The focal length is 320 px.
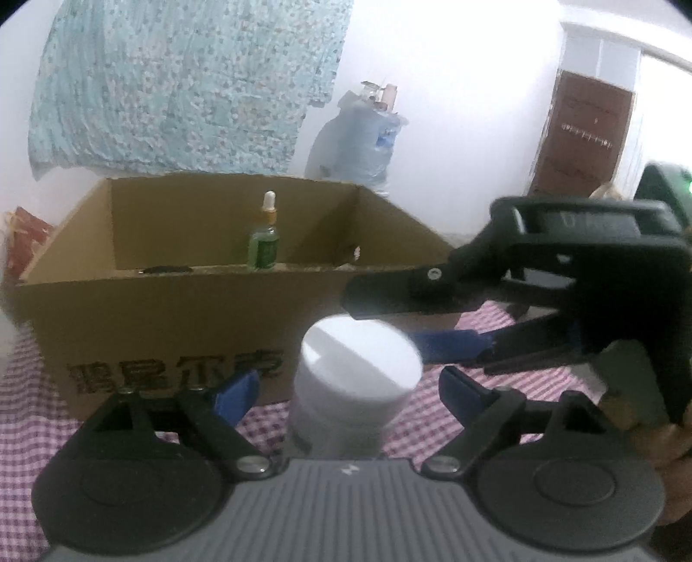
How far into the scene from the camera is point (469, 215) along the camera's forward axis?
7.826 ft

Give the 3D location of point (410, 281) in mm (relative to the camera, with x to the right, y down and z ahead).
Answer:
(21, -5, 113)

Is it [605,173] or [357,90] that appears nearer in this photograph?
[357,90]

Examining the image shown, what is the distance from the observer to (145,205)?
30.2 centimetres

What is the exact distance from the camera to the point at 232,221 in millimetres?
359

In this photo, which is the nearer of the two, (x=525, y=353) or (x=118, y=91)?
(x=525, y=353)

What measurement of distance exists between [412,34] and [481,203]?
1.45 meters

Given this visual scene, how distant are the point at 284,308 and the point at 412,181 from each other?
75.84 inches

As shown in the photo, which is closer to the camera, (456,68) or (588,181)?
(456,68)

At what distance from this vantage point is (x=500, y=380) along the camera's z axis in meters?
0.29

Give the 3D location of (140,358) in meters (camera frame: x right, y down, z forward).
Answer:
(-0.128, 0.039, 0.167)

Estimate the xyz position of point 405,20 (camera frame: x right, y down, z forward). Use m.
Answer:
(0.310, -1.516, 1.287)

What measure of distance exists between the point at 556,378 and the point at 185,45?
1559 mm

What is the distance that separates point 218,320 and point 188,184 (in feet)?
0.73

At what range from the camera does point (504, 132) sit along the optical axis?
83.23 inches

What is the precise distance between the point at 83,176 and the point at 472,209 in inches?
99.82

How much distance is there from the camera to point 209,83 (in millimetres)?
1060

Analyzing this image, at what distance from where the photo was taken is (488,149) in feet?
6.96

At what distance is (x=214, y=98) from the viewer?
1110 mm

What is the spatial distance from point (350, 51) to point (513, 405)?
1.73 metres

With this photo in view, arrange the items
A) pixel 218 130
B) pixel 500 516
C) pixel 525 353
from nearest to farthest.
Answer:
pixel 500 516
pixel 525 353
pixel 218 130

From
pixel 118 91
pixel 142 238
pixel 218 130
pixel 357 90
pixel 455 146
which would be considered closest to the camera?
pixel 142 238

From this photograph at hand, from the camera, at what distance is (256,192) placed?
0.35 metres
